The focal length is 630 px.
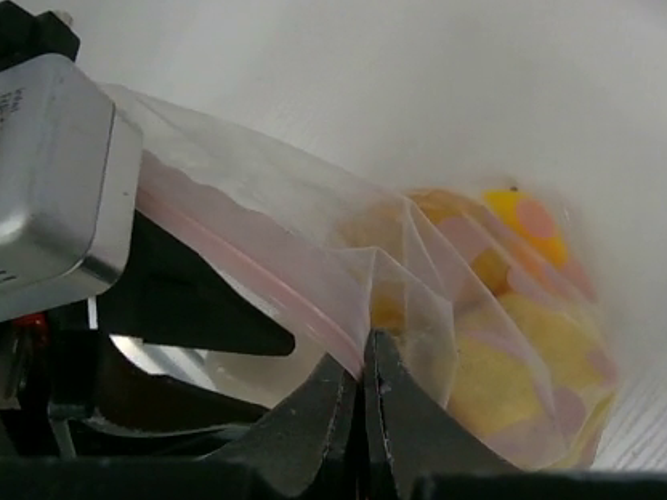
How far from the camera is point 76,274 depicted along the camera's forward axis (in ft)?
0.358

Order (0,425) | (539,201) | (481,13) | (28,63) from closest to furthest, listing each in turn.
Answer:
(28,63) → (0,425) → (539,201) → (481,13)

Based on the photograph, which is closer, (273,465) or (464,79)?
(273,465)

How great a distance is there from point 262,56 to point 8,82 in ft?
1.088

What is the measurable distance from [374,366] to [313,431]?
0.107 feet

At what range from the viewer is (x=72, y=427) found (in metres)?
0.156

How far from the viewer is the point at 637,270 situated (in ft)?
1.147

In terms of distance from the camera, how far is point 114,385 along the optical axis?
0.532 ft

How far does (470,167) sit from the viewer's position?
0.382 meters

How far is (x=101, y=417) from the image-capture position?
0.503 ft

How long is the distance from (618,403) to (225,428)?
238 mm

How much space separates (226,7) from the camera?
0.440 meters

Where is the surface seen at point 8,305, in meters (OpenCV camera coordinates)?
(-0.062, 0.011, 0.124)

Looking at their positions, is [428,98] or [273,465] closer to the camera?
[273,465]

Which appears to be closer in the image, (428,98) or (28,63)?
(28,63)

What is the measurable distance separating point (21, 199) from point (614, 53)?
1.187 ft

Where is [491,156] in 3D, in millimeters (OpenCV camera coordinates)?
(97, -57, 379)

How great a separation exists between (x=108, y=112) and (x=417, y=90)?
0.298m

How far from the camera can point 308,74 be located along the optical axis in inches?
16.44

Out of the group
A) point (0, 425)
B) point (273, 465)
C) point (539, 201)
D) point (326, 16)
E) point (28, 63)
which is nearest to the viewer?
point (273, 465)

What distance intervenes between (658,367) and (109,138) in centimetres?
32.6

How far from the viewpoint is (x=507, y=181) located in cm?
37.5

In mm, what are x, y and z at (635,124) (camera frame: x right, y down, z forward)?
(179, -75, 359)
